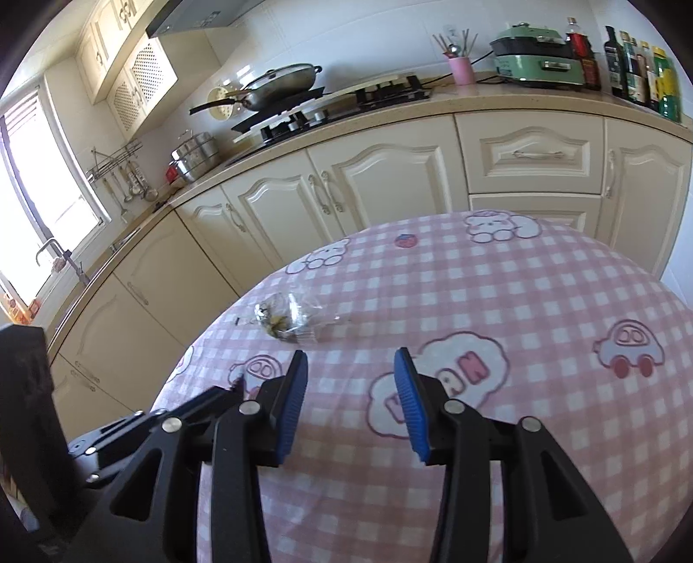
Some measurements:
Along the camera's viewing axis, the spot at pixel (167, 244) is 40.2in out.
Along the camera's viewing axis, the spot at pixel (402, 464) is 5.0in out.
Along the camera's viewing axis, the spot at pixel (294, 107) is 29.8in out.
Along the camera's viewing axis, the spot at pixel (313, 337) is 8.8in out.
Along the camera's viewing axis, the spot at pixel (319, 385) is 7.3in out.
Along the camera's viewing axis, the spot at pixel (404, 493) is 4.5in out.
